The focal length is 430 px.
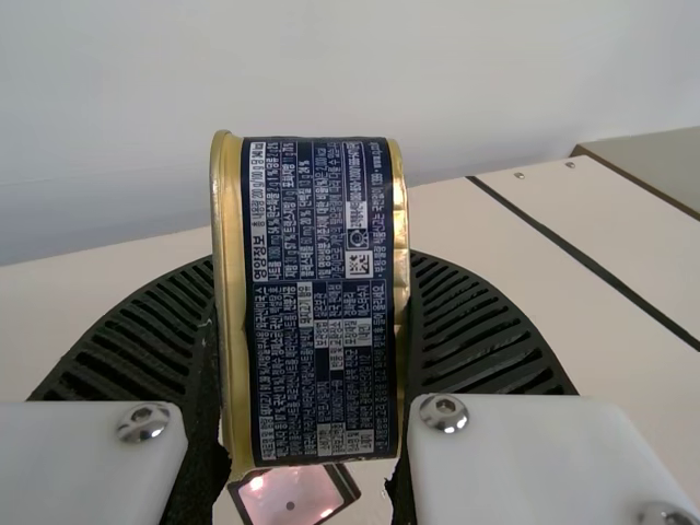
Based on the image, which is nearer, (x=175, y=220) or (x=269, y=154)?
(x=269, y=154)

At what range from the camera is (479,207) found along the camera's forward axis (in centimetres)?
48.0

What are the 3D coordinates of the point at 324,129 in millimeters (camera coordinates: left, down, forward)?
(26, -124, 421)

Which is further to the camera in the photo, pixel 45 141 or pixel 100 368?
pixel 45 141

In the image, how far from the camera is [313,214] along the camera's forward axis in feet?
0.335

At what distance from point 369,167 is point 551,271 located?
37.4 cm

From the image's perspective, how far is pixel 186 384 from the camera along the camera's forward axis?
0.081m

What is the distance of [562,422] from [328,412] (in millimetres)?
56

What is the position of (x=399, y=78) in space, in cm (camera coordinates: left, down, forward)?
(-4.9, -17.7, 42.5)

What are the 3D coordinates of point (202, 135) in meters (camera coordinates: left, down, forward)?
(0.124, -0.102, 0.359)

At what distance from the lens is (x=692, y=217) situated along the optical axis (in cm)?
60.7

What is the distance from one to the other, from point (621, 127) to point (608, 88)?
0.146 meters

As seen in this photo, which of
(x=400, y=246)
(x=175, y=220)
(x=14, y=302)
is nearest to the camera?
(x=400, y=246)

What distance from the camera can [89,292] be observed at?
0.939ft

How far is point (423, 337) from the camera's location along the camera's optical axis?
9.6 centimetres

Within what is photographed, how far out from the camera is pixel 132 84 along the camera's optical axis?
0.306 meters

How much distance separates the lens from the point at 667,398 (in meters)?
0.334

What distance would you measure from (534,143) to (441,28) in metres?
0.289

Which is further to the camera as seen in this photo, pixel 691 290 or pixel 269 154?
pixel 691 290

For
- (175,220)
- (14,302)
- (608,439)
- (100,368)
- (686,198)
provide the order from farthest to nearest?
1. (686,198)
2. (175,220)
3. (14,302)
4. (100,368)
5. (608,439)

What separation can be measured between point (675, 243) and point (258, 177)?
2.000 feet

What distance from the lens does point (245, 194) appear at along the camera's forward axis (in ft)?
0.329

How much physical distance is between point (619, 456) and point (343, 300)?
62 mm
